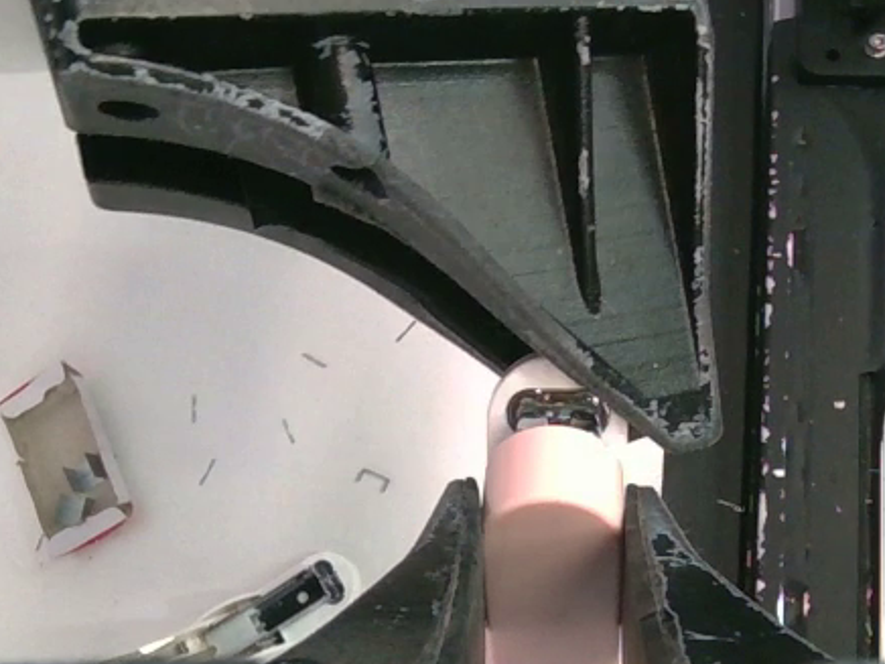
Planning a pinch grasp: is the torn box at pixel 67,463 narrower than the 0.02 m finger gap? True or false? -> False.
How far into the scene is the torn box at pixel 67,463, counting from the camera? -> 0.388 m.
